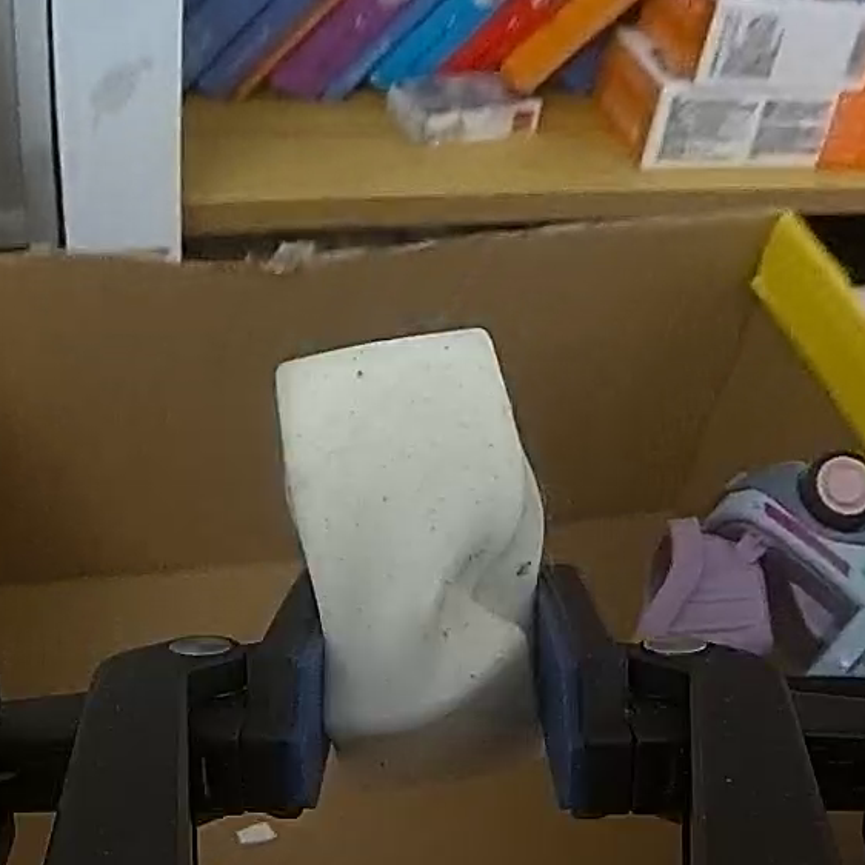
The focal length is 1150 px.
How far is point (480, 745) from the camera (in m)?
0.127
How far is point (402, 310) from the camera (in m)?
0.286
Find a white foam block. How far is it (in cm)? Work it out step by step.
Location: (407, 474)
Opposite edges: (386, 342), (462, 768)
Size in the image = √((462 − 386)² + (768 − 342)²) = 433 px
True size ≈ 5.4 cm
Distance from the camera = focal length × true size / size in the image = 1150 × 5.4 / 433 = 14.3 cm
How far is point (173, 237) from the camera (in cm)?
38.7
